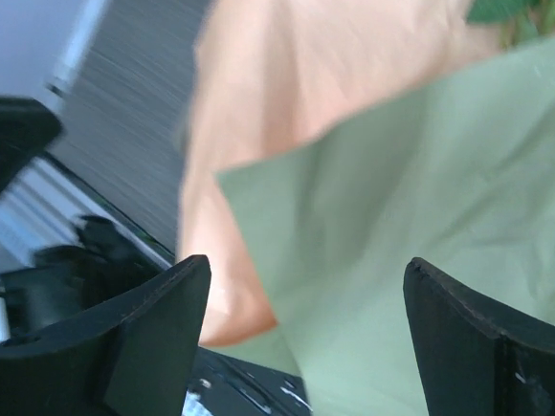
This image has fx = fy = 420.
Question: Estimate depth: the surface at x=514, y=363. Use m.
Answer: 0.066 m

Question: Could you estimate how far the surface at x=147, y=135 is from the camera, in m?
Answer: 0.476 m

Question: Give the depth of the surface at x=484, y=35 relative to the camera. Use m.
Answer: 0.328 m

Question: Estimate the real-world distance between the surface at x=147, y=135 and the surface at x=514, y=363. Use m.
Answer: 0.461 m

Question: What is the distance between the camera and the surface at x=123, y=3, in m?
Answer: 0.492 m

Question: I'd like the distance from the camera to the surface at x=507, y=179. Use m.
Answer: 0.283 m

